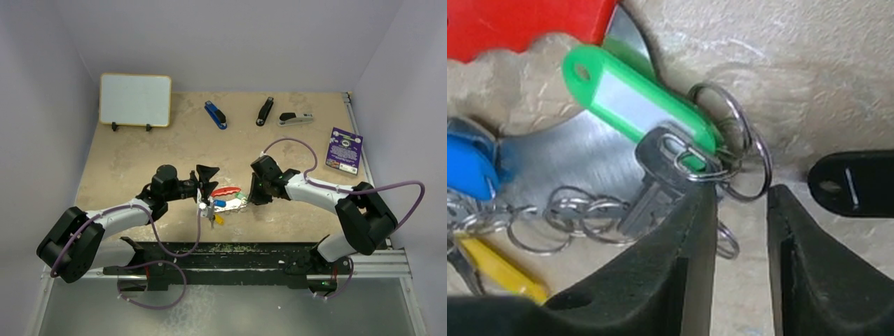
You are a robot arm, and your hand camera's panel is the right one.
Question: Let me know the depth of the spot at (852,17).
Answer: 0.122 meters

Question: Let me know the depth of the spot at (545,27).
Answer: 0.156 meters

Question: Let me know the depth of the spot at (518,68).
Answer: 0.176 meters

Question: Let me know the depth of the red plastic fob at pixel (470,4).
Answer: 0.162 meters

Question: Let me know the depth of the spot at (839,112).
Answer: 0.137 meters

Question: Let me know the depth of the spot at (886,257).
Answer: 0.156 meters

